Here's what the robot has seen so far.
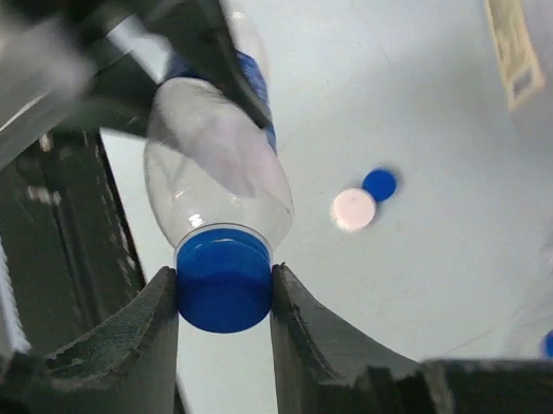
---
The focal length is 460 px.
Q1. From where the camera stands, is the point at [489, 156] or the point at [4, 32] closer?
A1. The point at [4, 32]

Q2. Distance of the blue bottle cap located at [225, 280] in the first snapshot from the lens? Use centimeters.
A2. 13.0 centimetres

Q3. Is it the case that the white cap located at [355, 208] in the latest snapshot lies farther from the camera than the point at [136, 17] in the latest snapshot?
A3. Yes

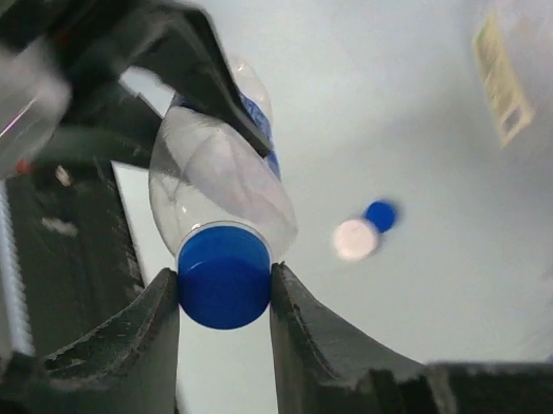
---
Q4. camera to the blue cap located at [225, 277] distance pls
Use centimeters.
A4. 13.4 centimetres

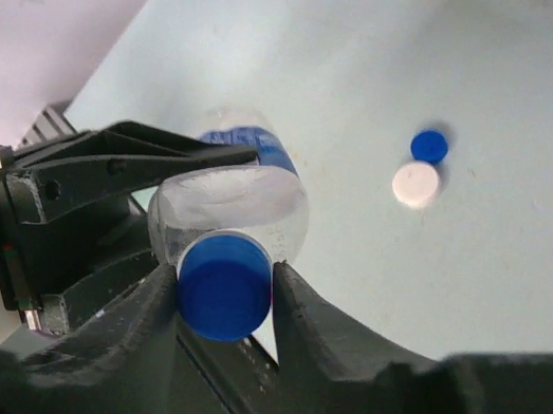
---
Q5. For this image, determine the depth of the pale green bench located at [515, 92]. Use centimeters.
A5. 41.3 centimetres

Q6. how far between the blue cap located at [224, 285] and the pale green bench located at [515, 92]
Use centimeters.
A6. 37.4 centimetres

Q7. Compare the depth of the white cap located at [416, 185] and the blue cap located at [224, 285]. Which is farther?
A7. The white cap

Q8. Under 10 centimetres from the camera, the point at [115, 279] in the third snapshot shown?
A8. No

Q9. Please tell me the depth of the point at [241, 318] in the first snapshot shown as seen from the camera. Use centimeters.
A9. 13.6 centimetres

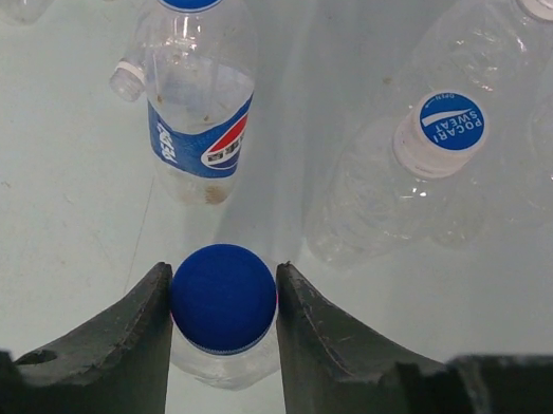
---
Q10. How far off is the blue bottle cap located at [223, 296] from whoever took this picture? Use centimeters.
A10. 12.6 centimetres

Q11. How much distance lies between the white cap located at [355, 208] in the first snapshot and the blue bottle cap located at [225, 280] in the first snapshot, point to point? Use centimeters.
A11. 32.3 centimetres

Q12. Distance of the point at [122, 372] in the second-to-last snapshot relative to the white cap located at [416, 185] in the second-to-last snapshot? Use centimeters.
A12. 37.6 centimetres

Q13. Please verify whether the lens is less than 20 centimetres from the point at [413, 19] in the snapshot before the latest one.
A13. No

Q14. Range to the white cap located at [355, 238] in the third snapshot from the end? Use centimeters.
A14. 45.4 centimetres

